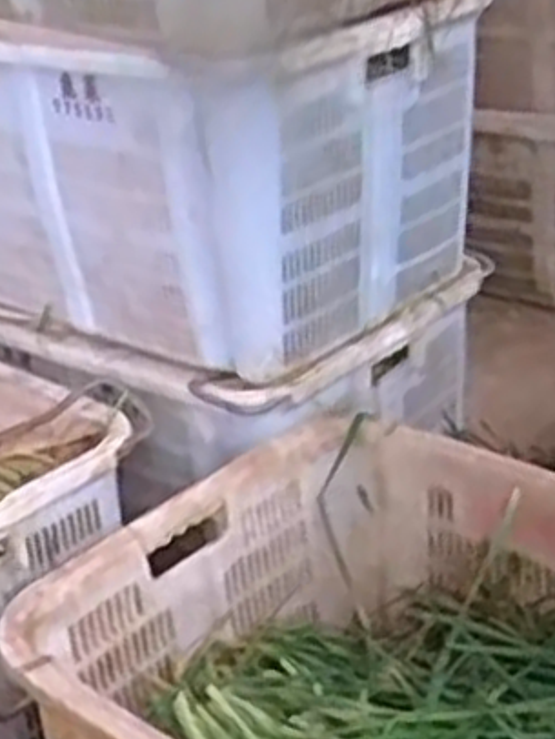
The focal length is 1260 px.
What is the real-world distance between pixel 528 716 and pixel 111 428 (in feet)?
1.812

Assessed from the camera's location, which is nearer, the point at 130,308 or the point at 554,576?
the point at 554,576

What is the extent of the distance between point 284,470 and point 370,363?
27.1 cm

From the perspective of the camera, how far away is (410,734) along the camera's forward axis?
101.9 cm

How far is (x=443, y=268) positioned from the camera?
5.375 feet

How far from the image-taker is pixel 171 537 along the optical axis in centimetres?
121.7

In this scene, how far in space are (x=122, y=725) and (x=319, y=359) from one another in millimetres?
628

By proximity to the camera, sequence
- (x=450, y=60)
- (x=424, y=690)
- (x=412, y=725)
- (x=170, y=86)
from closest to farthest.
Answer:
(x=412, y=725)
(x=424, y=690)
(x=170, y=86)
(x=450, y=60)

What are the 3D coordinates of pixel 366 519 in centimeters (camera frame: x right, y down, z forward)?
(9.7, 16.4, 137.0)

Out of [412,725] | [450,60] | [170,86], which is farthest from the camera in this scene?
[450,60]

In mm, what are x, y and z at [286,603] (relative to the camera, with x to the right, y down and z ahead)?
(10, 259, 1385)

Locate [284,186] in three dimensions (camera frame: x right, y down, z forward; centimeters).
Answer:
(0.8, -19.4, 134.1)

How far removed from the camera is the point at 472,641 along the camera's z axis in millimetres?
1209

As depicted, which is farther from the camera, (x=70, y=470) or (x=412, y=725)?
(x=70, y=470)

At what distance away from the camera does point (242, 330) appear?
141.8cm

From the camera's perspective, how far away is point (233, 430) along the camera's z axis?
146.5 cm

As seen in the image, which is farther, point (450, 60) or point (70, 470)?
point (450, 60)

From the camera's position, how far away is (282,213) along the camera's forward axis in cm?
135.8

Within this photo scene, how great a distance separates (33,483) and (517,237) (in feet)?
5.564

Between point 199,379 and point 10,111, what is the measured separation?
0.404 m

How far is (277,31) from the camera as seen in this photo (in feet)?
4.245

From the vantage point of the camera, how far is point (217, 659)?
50.02 inches

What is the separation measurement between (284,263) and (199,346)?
15.1 cm
